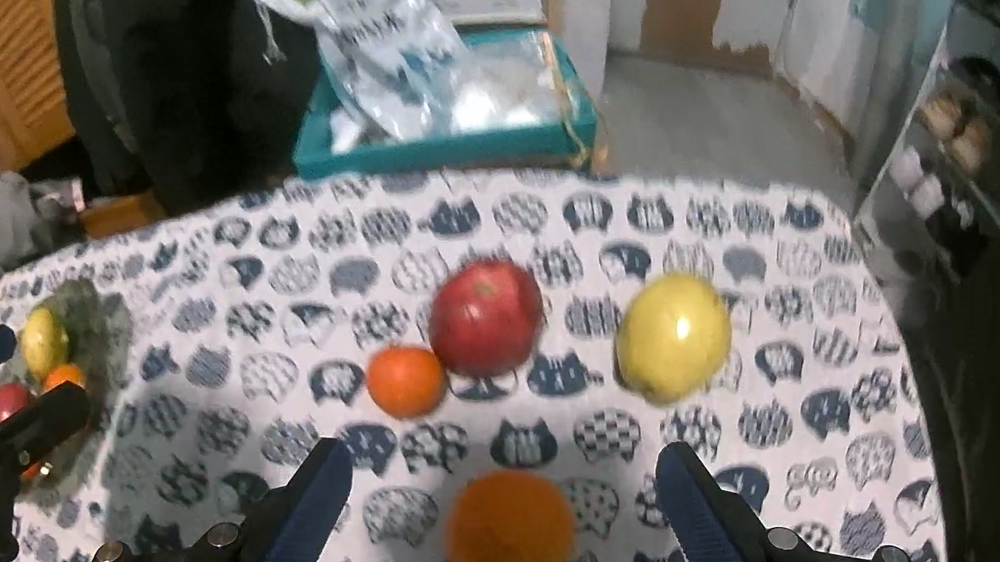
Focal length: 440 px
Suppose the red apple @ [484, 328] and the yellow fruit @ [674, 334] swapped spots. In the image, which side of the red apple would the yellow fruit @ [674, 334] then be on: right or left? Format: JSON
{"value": "left"}
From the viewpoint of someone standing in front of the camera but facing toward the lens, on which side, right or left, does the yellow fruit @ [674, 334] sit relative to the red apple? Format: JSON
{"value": "left"}
